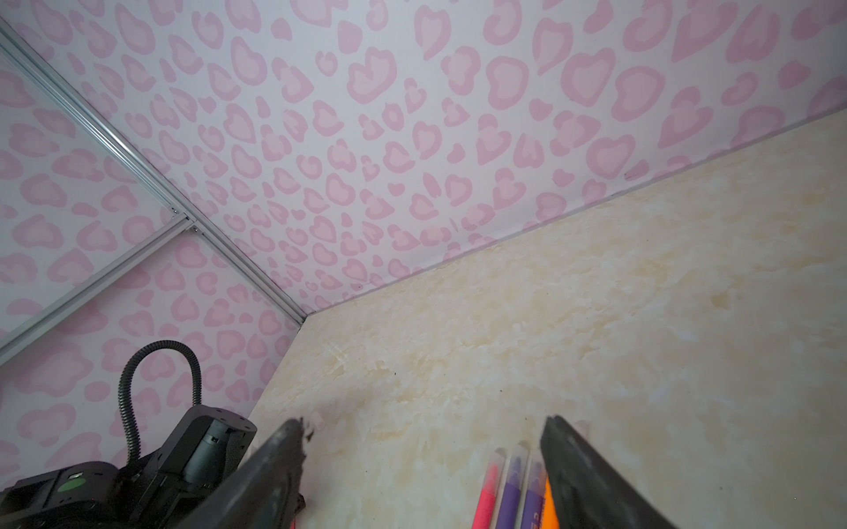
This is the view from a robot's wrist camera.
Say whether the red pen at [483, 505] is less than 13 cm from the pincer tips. no
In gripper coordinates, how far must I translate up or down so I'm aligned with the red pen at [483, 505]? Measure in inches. In the gripper's frame, the vertical correction needed to align with the red pen at [483, 505] is 9.8 in down.
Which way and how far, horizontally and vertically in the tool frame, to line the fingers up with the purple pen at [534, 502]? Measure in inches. It's 4.2 in to the right and 8.7 in down.
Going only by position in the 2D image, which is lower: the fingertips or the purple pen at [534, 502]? The purple pen at [534, 502] is lower in the 2D image.
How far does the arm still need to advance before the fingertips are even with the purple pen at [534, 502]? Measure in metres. About 0.091 m, forward only.
